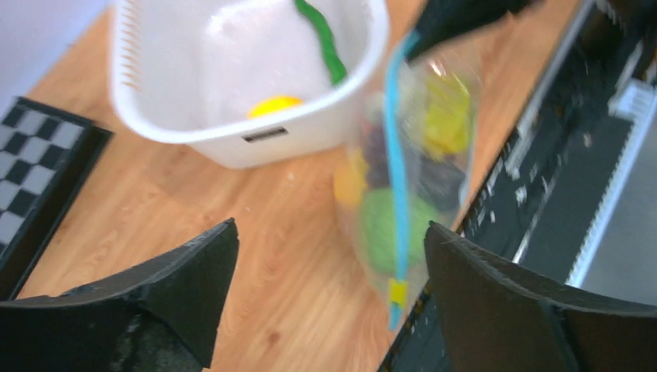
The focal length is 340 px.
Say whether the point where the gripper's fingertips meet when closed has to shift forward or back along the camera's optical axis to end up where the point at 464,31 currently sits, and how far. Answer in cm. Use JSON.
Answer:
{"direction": "forward", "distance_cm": 9.2}

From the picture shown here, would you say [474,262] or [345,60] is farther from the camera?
[345,60]

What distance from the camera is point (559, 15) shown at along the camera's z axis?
18.33 inches

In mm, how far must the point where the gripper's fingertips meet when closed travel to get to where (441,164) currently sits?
168

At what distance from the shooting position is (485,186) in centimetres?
40.6

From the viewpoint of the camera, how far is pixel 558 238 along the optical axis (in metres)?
0.372

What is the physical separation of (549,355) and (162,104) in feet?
1.392

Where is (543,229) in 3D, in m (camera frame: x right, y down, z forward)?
(0.237, 0.045, 0.377)

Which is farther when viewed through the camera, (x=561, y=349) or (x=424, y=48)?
(x=424, y=48)

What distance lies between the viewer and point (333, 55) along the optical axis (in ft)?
1.542

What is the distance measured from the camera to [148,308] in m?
0.077

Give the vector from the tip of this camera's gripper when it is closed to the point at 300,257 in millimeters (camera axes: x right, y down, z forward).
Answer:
(-40, 66, 259)

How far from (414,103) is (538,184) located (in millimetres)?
235

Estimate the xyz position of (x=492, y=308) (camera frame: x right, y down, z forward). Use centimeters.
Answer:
(4.2, 3.2, 8.9)

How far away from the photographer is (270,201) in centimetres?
43.7

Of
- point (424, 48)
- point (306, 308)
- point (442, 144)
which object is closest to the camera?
point (424, 48)

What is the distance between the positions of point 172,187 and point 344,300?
282 millimetres

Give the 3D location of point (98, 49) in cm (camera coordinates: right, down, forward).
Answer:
(-40.9, -24.3, 57.2)

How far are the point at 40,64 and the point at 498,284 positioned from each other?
0.779 metres

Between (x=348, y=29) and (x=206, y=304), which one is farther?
(x=348, y=29)

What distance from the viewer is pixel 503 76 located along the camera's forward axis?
44.8 centimetres

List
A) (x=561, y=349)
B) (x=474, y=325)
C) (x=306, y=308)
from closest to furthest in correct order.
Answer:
(x=561, y=349) < (x=474, y=325) < (x=306, y=308)

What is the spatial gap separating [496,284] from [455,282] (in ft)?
0.094

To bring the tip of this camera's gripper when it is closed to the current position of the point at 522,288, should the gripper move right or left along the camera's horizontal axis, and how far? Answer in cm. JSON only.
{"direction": "right", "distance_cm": 4.8}

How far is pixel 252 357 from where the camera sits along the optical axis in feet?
1.248

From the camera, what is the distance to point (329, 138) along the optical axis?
40.4 centimetres

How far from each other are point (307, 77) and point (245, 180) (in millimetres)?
173
